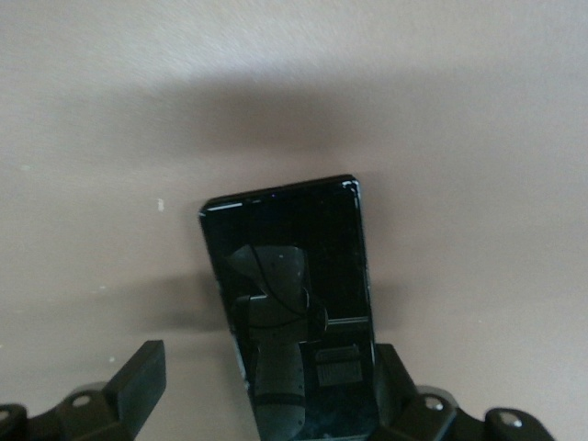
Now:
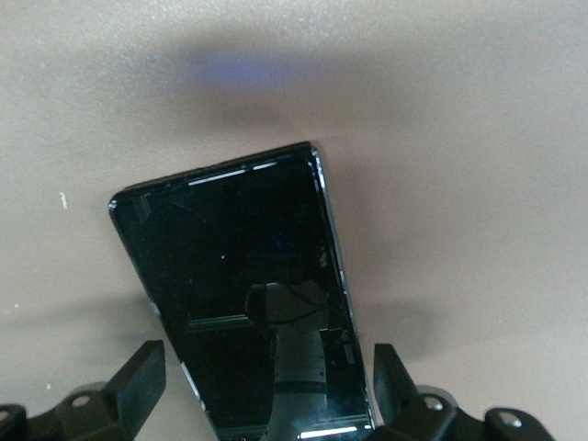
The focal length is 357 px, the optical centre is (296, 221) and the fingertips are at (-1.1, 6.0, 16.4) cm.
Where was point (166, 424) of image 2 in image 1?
[205, 401]
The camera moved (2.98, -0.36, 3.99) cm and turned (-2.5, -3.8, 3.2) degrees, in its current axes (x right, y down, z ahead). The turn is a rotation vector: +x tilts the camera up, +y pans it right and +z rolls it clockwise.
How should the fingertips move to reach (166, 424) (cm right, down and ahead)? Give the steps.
Match in image 1: (205, 401)
Lens distortion: small
Corrected for the turn = (205, 401) rotated by (2.5, 3.8, -3.2) degrees = (241, 384)
Shift in x = 241 - 166 = 75 px
Pixels from centre = 241 - 296 = -55 px
Depth = (focal length · move right - pixels from centre · move ahead) / shift = (357 · 2.98 - (-55) · 3.99) / 75 = (1063.86 - (-219.45)) / 75 = 1283.31 / 75 = 17.1 cm
Right of the camera ≈ -6.3 cm
Down from the camera ≈ 9.9 cm
Offset = (right, down, depth) - fingertips = (-6.3, 9.9, 17.1) - (-1.1, 6.0, 16.4) = (-5.2, 3.9, 0.7) cm
Is that point where the fingertips would close? no
